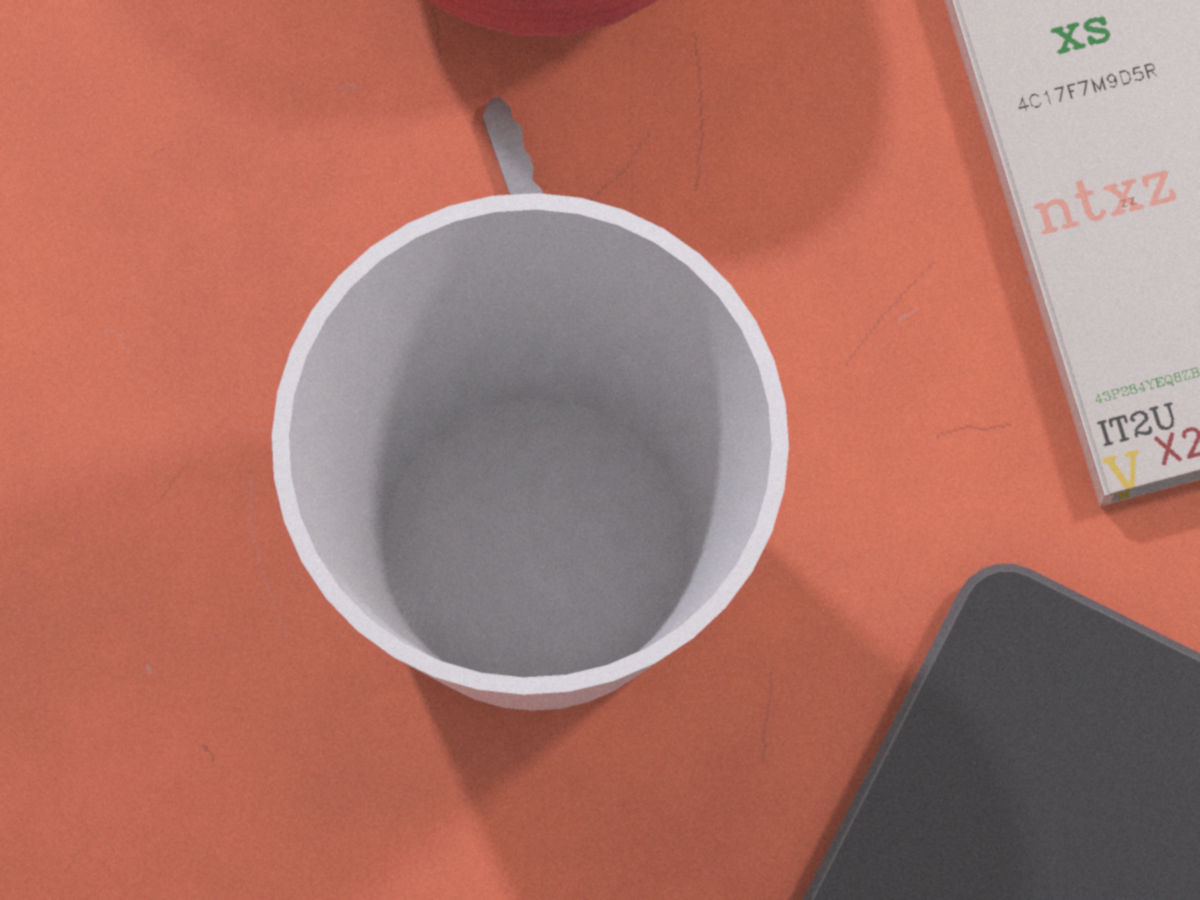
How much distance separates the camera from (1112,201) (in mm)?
935

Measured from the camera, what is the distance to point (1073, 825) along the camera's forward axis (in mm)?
907

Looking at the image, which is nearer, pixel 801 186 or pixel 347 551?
pixel 347 551

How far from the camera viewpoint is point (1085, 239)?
0.93 meters

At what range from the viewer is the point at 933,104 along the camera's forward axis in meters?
0.95

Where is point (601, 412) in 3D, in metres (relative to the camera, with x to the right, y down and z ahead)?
(0.000, -0.007, 0.930)

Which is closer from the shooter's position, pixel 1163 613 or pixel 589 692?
pixel 589 692

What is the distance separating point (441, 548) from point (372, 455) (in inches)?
1.14

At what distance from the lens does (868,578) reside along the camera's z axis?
36.51 inches

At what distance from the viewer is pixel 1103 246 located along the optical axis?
3.062 feet

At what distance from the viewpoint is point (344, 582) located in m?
0.85

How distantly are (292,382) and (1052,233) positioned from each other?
0.17m

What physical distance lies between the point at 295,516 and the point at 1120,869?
178 millimetres

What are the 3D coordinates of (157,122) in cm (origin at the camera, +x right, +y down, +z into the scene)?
(-8.8, -6.5, 95.0)

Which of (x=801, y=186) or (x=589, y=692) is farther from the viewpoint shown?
(x=801, y=186)

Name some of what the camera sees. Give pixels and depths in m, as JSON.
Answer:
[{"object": "cup", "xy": [530, 447], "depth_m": 0.929}]

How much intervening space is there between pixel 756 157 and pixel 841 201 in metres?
0.02

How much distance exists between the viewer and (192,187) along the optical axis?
0.95 m
